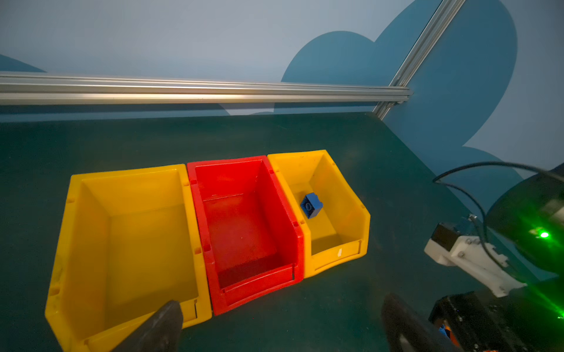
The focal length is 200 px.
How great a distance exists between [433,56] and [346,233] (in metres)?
0.576

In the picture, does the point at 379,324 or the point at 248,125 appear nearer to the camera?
the point at 379,324

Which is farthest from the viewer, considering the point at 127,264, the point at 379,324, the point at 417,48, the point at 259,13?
the point at 417,48

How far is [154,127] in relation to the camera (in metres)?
0.398

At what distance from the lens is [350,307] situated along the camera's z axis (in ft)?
0.966

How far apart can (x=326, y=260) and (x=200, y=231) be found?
0.172m

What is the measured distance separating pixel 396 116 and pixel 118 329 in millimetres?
812

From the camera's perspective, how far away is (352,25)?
457mm

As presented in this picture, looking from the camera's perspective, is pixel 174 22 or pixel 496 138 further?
pixel 496 138

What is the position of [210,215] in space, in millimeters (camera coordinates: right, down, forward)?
(-108, 38, 314)

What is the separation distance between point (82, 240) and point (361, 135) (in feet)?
2.033

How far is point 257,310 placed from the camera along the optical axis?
26.1 centimetres

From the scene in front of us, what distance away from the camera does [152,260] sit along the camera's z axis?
0.261 meters

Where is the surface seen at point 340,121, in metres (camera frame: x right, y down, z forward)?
(0.191, -0.198, 0.604)

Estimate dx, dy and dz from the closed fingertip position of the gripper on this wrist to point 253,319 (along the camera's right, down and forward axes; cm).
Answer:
(-3.1, 10.4, 16.1)

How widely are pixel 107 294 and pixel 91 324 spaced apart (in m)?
0.038

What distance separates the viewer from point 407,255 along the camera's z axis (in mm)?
376

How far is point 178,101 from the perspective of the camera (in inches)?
14.66

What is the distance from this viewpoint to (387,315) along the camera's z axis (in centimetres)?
8.7

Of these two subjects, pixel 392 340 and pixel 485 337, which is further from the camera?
pixel 485 337

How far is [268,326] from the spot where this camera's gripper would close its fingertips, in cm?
19.6

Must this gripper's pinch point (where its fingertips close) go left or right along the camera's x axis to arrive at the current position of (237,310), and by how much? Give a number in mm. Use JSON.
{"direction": "left", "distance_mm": 52}

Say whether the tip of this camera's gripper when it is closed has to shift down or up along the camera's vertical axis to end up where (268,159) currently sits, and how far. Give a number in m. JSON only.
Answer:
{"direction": "up", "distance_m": 0.095}

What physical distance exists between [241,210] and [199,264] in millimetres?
139

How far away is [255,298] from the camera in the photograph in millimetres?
244

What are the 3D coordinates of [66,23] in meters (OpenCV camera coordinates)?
(-0.305, -0.227, 0.286)

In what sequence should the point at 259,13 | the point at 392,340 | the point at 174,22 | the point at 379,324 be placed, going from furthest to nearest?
the point at 259,13 > the point at 174,22 > the point at 379,324 > the point at 392,340
